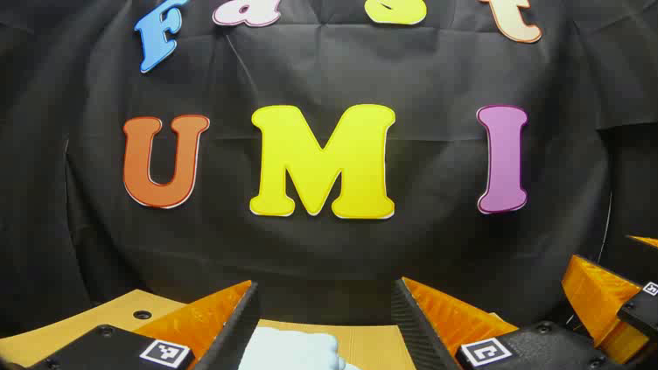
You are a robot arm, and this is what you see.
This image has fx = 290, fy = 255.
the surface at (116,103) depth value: 62.7 centimeters.
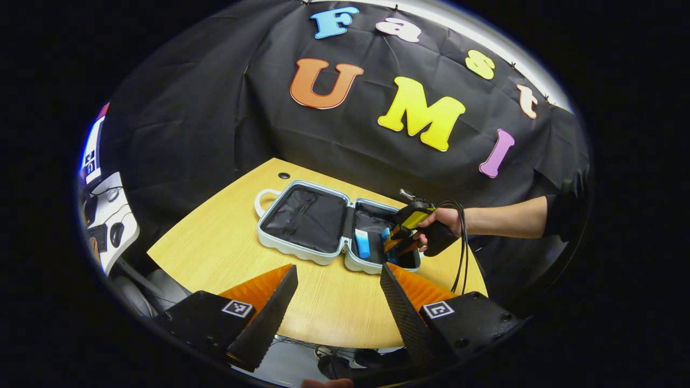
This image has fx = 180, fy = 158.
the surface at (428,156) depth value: 67.6 centimeters.
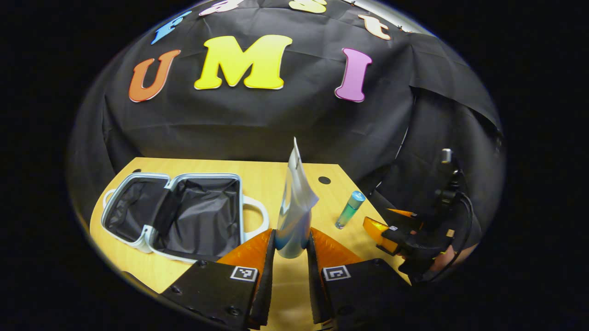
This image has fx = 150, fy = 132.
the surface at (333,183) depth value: 55.3 centimeters.
